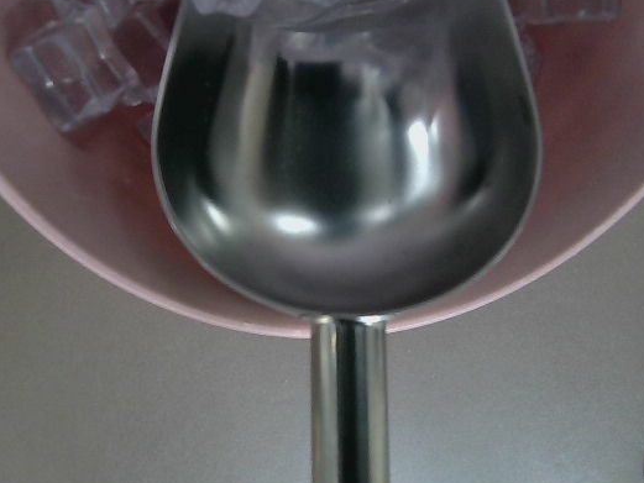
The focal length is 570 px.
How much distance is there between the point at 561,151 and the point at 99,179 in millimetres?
147

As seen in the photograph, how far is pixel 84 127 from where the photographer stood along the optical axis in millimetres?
166

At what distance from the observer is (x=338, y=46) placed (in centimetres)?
15.1

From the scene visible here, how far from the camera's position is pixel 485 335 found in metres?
0.30

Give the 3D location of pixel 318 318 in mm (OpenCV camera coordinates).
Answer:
(-1, 17, 127)

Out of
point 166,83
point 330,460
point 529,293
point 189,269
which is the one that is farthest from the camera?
point 529,293

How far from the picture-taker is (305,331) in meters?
0.17

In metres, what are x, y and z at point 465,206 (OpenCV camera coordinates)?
(0.036, -0.009, 0.147)

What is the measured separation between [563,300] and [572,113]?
14.0 cm

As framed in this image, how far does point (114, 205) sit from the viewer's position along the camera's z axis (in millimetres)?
163

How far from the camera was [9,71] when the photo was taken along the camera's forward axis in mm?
145

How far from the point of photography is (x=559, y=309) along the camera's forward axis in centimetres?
30.6

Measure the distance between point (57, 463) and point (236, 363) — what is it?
0.10 meters

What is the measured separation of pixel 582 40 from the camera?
19.4cm

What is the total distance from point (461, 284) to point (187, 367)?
167 millimetres

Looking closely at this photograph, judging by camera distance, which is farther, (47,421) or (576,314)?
(576,314)

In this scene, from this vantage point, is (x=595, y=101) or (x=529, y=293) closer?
(x=595, y=101)

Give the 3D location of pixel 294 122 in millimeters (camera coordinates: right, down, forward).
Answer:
(-7, -31, 148)

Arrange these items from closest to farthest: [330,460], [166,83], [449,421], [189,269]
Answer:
1. [330,460]
2. [166,83]
3. [189,269]
4. [449,421]

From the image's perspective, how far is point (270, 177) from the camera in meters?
0.14

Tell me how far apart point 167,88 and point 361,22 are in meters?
0.05

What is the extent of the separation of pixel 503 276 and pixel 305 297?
0.07 m

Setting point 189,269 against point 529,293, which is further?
point 529,293
